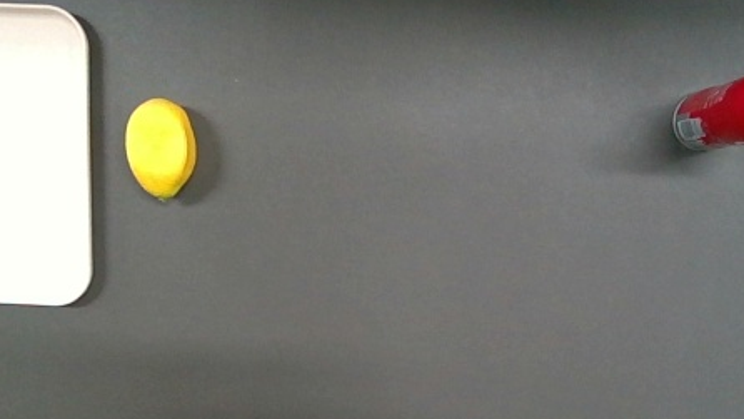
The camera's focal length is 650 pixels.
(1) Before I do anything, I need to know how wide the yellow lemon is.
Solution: Just about 0.058 m.
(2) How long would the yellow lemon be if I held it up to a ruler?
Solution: I'd guess 0.084 m.
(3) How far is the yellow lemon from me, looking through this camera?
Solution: Approximately 0.547 m.
